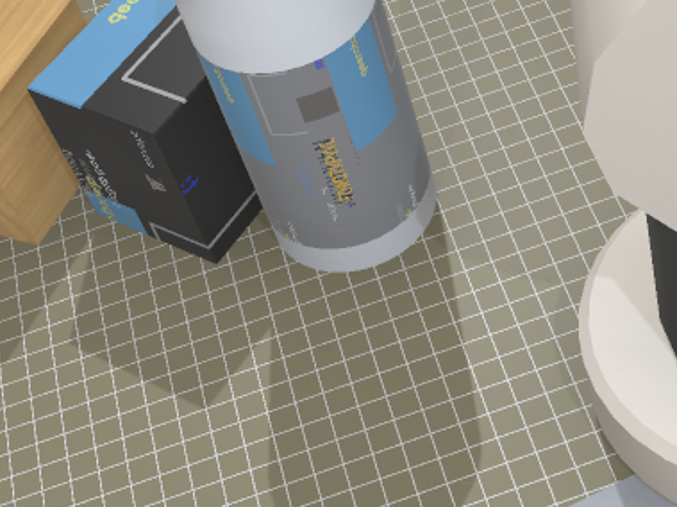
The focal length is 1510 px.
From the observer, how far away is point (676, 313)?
472 mm

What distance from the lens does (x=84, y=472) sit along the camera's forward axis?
0.570 metres

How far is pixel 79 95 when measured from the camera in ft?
1.916

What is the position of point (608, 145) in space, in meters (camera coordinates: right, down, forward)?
(0.065, -0.026, 0.360)

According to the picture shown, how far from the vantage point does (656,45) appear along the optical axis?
334mm

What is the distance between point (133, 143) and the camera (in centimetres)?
57.6

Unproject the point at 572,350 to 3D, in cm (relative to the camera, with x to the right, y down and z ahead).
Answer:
(8.6, 3.6, 55.1)

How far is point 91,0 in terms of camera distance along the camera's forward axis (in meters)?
0.747

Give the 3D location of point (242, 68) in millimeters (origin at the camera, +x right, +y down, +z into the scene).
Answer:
(-33, -63, 518)

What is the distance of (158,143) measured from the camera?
56.4 centimetres

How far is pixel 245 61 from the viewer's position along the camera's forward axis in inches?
20.26

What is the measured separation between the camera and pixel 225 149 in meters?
0.598
